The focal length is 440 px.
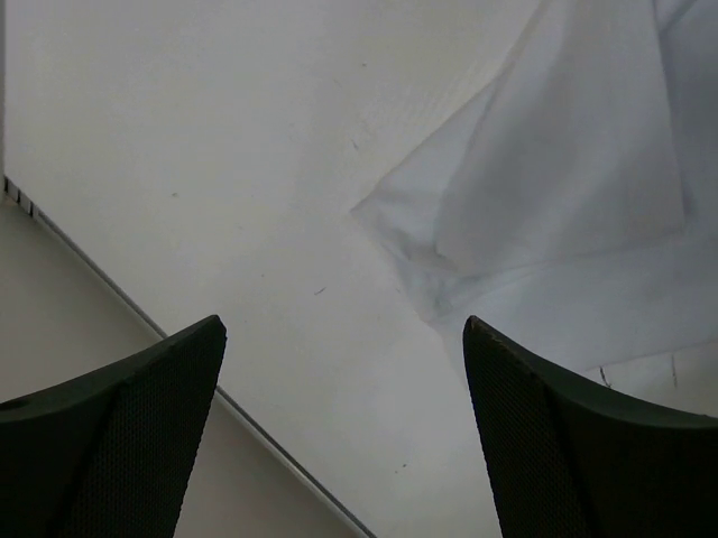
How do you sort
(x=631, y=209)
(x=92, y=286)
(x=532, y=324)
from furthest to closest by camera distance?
1. (x=92, y=286)
2. (x=532, y=324)
3. (x=631, y=209)

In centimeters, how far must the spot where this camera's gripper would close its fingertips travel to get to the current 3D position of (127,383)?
7.4

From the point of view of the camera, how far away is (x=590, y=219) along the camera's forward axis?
0.784 feet

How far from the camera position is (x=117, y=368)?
98mm

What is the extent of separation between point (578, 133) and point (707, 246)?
0.08 metres

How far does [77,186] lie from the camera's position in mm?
477

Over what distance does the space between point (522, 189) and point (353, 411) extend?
22.0 centimetres

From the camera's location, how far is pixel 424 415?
330mm

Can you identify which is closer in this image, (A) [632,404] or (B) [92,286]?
(A) [632,404]

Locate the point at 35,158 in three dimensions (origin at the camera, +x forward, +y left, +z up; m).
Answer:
(0.505, 0.375, 0.133)

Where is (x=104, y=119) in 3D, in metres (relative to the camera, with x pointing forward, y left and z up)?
(0.422, 0.246, 0.149)

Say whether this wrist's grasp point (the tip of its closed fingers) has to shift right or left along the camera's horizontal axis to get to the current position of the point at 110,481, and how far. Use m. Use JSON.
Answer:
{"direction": "left", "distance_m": 0.041}

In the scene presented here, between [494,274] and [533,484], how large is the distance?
0.20m

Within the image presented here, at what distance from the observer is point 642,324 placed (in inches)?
9.49

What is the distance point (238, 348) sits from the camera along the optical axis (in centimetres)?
41.5

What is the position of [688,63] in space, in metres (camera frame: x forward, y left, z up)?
(0.201, -0.152, 0.097)

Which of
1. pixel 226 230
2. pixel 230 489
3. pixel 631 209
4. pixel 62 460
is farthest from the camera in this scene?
pixel 230 489

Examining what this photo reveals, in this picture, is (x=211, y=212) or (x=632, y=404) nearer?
(x=632, y=404)

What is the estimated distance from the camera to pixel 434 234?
28.7cm

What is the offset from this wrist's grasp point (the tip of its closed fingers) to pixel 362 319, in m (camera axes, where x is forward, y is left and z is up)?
(0.185, -0.009, -0.019)

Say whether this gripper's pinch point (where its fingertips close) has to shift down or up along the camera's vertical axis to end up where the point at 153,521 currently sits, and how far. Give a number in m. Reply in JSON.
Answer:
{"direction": "down", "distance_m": 0.040}

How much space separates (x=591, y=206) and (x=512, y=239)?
1.81 inches

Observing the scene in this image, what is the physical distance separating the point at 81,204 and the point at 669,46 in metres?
0.53

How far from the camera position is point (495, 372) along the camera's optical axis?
11.4cm

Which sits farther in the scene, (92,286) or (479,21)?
(92,286)

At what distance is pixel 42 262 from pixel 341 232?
1.485ft

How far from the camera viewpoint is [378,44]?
270 mm
